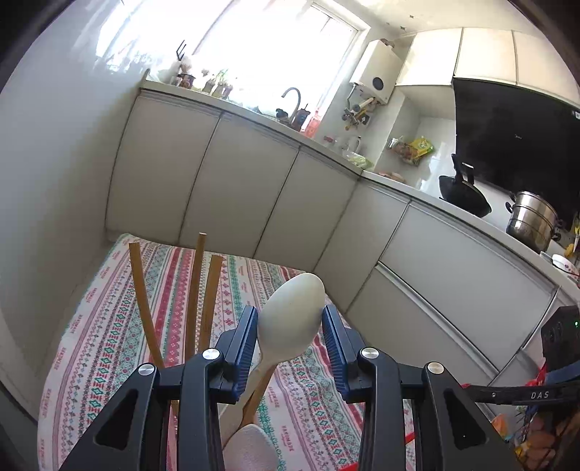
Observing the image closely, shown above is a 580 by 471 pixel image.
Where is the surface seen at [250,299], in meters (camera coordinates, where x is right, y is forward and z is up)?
(-0.091, 0.486, -0.101)

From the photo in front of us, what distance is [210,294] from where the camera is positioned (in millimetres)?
146

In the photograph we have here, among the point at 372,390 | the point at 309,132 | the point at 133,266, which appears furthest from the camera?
the point at 309,132

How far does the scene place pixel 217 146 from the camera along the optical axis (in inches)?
33.09

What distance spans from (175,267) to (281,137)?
0.762 meters

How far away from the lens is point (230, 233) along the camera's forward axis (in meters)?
1.064

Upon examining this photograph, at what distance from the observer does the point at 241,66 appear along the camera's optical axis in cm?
114.2

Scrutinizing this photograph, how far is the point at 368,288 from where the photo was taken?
0.995 metres

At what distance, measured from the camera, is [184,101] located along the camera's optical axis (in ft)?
2.245

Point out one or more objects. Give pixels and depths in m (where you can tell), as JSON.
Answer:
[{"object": "white spoon", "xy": [294, 308], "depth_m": 0.112}, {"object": "steel pot", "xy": [533, 221]}, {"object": "black wok", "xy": [464, 192], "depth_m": 0.760}]

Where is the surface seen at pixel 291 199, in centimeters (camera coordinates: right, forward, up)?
(0.3, 109.5, 27.7)

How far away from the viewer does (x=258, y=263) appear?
0.644 metres

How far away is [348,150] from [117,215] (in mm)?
1492

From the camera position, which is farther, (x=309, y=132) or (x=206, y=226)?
(x=309, y=132)

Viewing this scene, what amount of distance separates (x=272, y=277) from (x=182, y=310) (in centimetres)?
28.8

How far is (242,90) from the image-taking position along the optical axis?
120.9 centimetres

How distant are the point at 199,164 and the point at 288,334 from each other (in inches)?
37.10

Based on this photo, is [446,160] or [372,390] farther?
[446,160]
